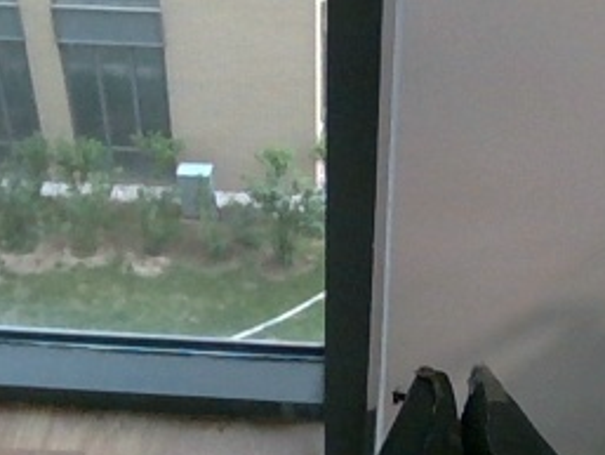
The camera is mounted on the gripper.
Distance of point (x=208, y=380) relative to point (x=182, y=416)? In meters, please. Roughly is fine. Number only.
0.06
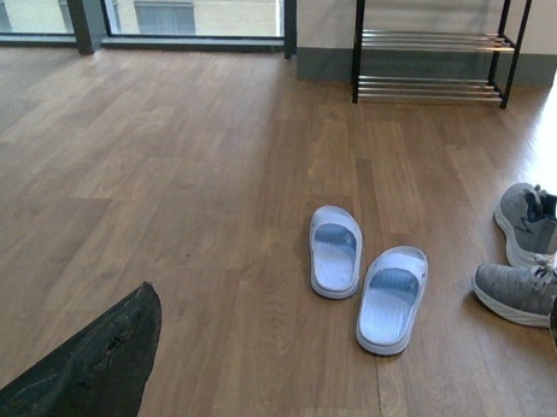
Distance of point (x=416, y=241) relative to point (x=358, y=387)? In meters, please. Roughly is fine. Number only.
0.36
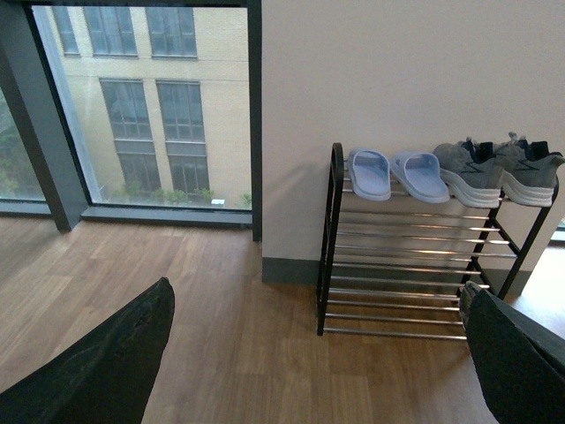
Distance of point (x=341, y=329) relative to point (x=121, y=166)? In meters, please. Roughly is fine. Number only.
1.12
